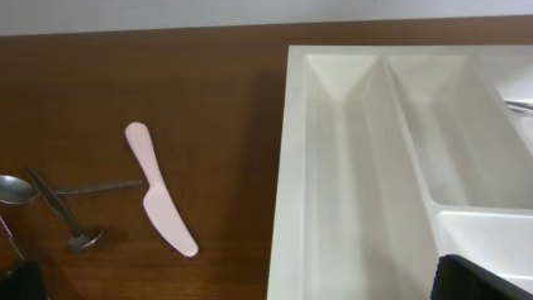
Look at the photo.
Prompt: From the camera's perspective, if the gripper moves sideways to knock the handle at (137,134) aside, is the gripper side closest to the handle at (137,134) its right or left?
Response: left

Prompt: Calling sorted(objects, key=lambda o: o.y) on pixel coordinates with y pointing down, which is last, the white plastic utensil at (160,209) or the handle at (137,134)?
Response: the white plastic utensil

